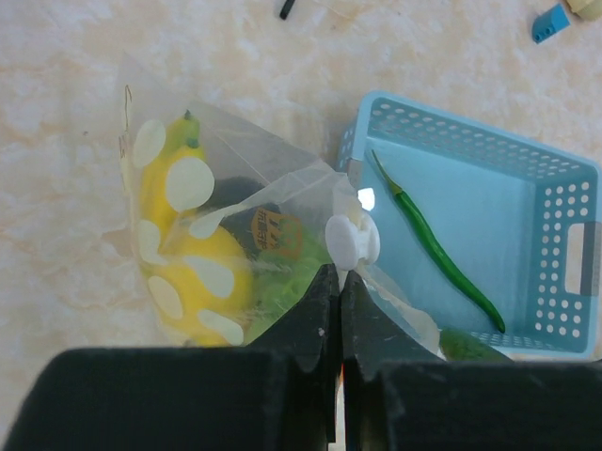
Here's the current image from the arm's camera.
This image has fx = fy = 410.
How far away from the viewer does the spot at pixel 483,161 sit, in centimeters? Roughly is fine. The depth is 45 centimeters.
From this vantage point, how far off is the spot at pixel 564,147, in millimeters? Roughly 509 millimeters.
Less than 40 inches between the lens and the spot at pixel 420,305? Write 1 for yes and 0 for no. 1
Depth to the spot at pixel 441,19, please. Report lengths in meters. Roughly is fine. Roughly 0.47 meters.
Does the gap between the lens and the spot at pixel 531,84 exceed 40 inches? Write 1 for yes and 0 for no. 0
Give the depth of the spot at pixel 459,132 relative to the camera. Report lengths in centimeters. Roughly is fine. 39 centimeters or so.
